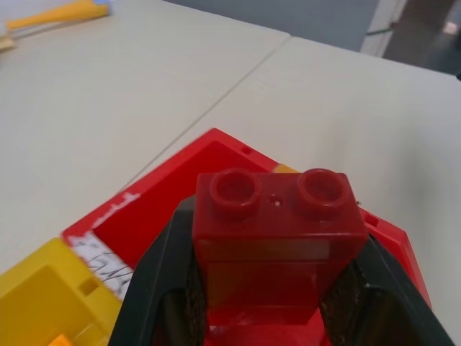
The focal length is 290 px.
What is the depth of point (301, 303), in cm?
7.7
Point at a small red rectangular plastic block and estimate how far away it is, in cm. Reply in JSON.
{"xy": [276, 236], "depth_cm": 6.0}
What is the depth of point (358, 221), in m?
0.06
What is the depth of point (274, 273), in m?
0.07
